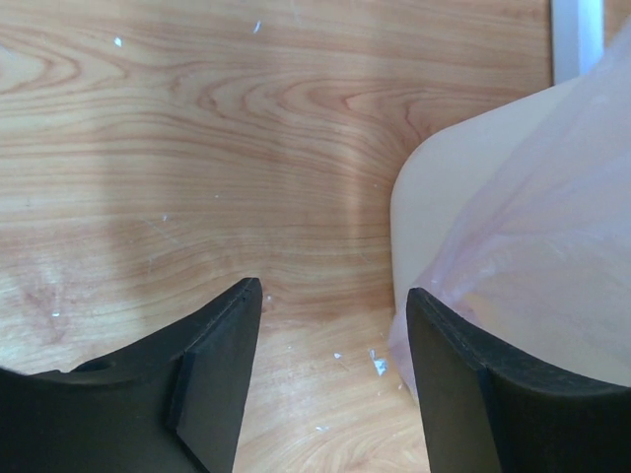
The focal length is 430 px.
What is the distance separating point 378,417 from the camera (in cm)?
24.2

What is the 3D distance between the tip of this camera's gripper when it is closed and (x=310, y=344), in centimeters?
8.5

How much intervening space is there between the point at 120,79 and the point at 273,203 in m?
0.087

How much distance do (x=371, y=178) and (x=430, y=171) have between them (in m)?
0.038

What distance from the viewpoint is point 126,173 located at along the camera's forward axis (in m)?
0.190

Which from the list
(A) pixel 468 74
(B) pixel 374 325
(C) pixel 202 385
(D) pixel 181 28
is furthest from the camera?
(A) pixel 468 74

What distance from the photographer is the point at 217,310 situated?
0.376 ft

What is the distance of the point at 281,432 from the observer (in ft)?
0.720

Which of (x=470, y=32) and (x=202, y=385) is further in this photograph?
(x=470, y=32)

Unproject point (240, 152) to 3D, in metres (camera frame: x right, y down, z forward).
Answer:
(-0.036, -0.041, 0.209)

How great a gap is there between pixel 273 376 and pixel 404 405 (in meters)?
0.086

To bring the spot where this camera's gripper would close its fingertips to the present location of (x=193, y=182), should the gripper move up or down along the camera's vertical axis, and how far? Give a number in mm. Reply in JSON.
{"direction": "up", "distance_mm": 45}

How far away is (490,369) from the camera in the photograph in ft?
0.252

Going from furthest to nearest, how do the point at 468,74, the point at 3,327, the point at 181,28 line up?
1. the point at 468,74
2. the point at 181,28
3. the point at 3,327

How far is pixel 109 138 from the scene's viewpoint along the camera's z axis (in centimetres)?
18.7

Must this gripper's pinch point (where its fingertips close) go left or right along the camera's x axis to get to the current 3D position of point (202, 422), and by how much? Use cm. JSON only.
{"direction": "left", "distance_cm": 3.0}

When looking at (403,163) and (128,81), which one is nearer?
(128,81)

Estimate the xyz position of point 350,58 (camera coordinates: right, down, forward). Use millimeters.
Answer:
(19, -97, 232)

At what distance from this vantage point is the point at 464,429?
3.19 inches

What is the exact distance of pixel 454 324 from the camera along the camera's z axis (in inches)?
4.12

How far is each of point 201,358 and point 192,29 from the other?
0.169 m

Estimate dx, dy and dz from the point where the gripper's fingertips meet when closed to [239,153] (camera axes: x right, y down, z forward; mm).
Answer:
(-43, -60, 60)

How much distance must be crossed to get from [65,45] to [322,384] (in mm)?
198

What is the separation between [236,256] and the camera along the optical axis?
0.687 feet

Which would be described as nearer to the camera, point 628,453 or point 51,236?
point 628,453

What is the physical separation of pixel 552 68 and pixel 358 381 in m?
0.253

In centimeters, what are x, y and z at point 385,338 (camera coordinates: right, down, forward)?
(4.0, 5.9, 24.3)
